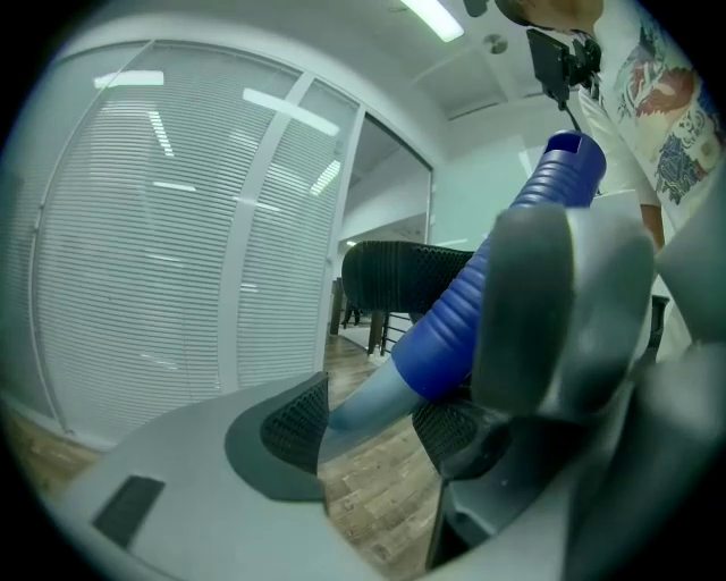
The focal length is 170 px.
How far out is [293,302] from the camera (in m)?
0.875

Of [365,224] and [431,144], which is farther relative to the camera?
[365,224]

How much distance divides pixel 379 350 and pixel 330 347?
1.045 metres

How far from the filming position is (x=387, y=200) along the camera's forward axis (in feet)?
9.759

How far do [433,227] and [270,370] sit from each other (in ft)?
5.838

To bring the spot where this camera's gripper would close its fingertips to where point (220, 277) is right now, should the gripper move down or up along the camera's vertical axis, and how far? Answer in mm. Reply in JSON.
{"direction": "up", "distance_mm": 114}

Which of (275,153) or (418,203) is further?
(418,203)

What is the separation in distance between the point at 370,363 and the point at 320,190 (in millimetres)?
2496

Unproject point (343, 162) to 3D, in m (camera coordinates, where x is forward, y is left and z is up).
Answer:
(0.972, 0.155, 0.843)

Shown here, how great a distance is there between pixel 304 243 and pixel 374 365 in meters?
2.243

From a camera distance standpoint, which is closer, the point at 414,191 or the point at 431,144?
the point at 431,144

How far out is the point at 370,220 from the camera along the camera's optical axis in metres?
3.336

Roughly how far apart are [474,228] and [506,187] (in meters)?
0.440

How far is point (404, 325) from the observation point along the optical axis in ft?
8.510

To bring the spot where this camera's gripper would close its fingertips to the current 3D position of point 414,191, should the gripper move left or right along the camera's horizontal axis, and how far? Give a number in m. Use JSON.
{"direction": "right", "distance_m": 0.757}

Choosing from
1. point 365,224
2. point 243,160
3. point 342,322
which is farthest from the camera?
point 342,322

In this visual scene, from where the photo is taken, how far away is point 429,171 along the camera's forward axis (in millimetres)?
1636

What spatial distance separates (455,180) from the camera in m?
1.397

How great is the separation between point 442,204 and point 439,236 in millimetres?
337

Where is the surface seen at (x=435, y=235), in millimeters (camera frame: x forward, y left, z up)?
(1576, -673, 541)

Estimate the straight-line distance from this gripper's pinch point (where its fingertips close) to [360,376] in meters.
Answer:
2.358

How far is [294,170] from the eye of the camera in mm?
807

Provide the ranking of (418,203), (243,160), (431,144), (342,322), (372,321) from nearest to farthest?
(243,160) < (431,144) < (418,203) < (372,321) < (342,322)

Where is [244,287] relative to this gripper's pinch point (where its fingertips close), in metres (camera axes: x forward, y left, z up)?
(0.617, 0.599, 0.066)

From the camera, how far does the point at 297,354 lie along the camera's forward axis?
897mm

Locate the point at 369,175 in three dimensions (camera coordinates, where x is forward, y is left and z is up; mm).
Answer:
(3507, -61, 2652)

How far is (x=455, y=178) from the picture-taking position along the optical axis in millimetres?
1399
